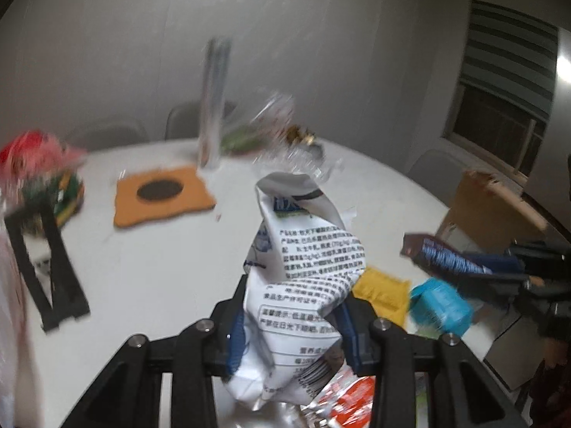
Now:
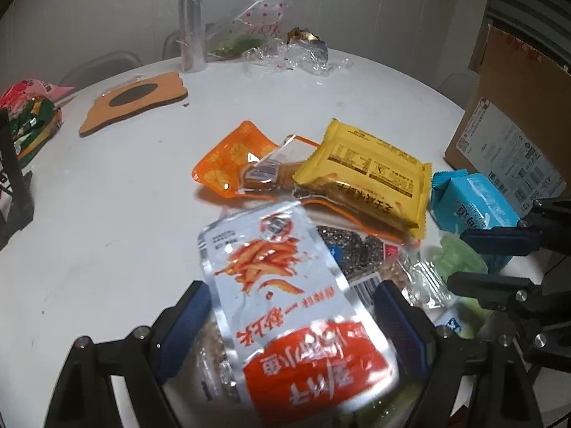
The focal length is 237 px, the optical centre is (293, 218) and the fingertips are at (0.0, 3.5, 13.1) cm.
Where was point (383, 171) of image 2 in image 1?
[381, 296]
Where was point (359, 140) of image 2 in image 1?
[366, 275]
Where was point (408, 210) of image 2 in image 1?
[395, 319]
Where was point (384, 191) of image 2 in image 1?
[380, 311]
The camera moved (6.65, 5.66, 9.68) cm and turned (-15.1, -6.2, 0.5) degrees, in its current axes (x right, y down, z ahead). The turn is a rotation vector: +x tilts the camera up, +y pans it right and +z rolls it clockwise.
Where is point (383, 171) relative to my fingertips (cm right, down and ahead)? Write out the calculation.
In image 1: (381, 296)
Lens distortion: too large to triangulate
Estimated depth: about 16.2 cm
Right of the camera: about 6.6 cm
Down from the camera: about -3.4 cm
Offset = (right, down, depth) - fingertips = (6.6, -3.4, 16.2) - (0.0, 3.5, 13.1) = (6.6, -6.9, 3.1) cm
Between the fingers? no
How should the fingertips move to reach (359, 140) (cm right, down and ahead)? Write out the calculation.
In image 1: (366, 275)
Lens distortion: too large to triangulate
Estimated depth: about 17.5 cm
Right of the camera: about 5.2 cm
Down from the camera: about -6.2 cm
Offset = (right, down, depth) - fingertips = (5.2, -6.2, 17.5) - (0.0, 3.5, 13.1) = (5.2, -9.7, 4.4) cm
Between the fingers? no
